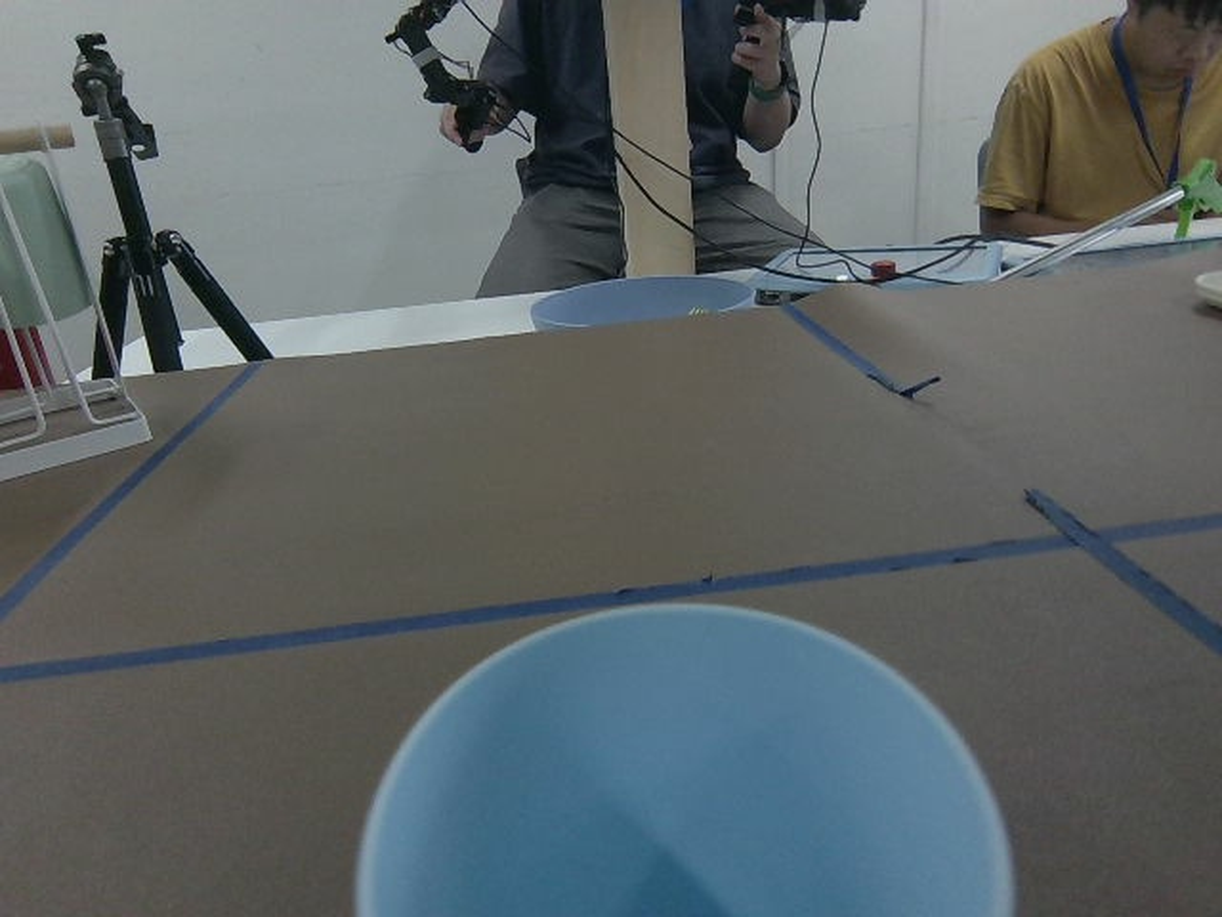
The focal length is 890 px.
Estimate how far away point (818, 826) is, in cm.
12.9
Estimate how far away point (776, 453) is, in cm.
41.7
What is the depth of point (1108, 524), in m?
0.327
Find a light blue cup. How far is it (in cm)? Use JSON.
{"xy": [652, 759], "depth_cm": 13.9}
